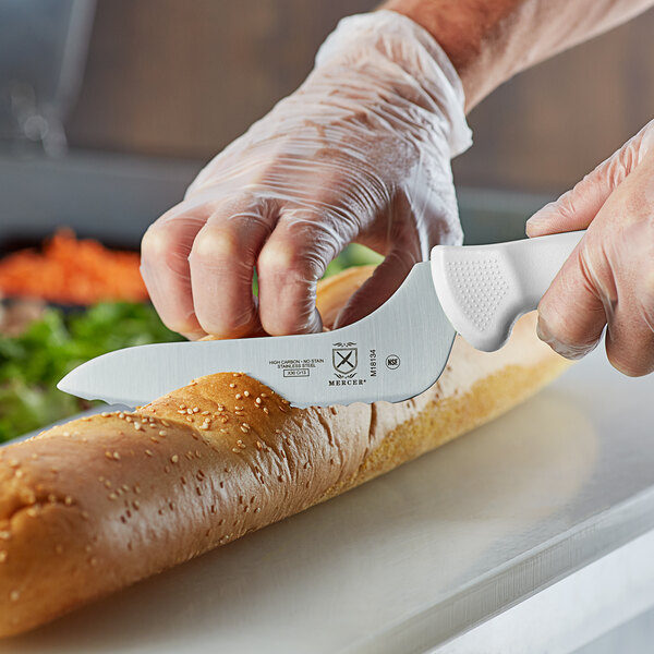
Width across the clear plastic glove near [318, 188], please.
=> Roughly 91 mm.
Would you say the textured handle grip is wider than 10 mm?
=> Yes.
